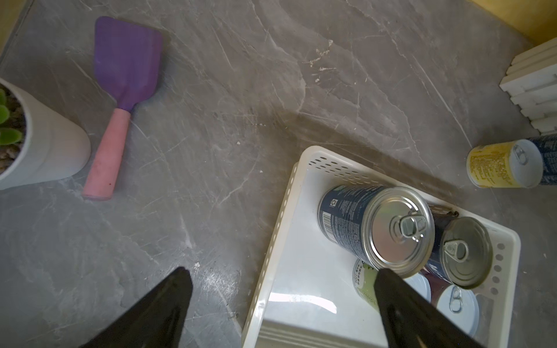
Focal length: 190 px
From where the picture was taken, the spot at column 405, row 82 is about 35 cm away.
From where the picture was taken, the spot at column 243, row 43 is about 29 cm away.
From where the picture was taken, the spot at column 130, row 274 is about 24 cm away.
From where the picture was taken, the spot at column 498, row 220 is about 38 cm away.
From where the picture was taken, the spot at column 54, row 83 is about 24 cm away.
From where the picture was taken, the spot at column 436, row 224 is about 22 cm away.
